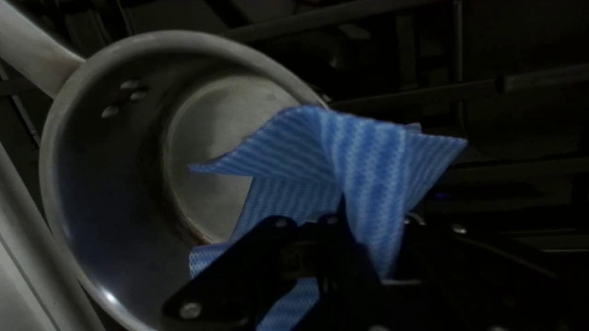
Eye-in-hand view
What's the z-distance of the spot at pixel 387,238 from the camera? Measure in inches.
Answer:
Approx. 4 in
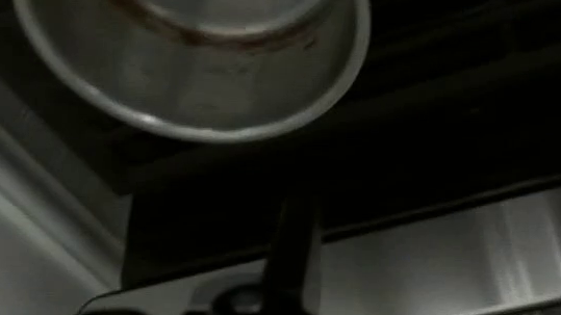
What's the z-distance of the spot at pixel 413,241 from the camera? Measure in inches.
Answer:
Approx. 19 in
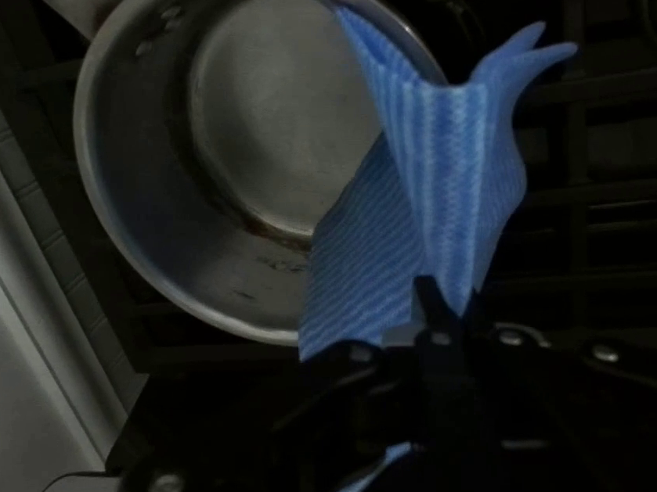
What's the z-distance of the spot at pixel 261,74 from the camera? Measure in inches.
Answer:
Approx. 11 in
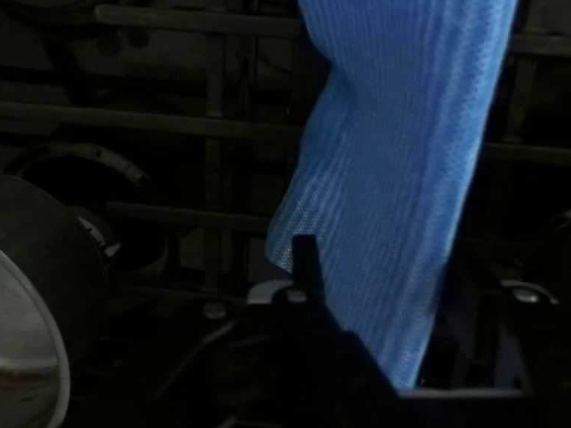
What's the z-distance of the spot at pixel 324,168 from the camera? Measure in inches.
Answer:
Approx. 8 in
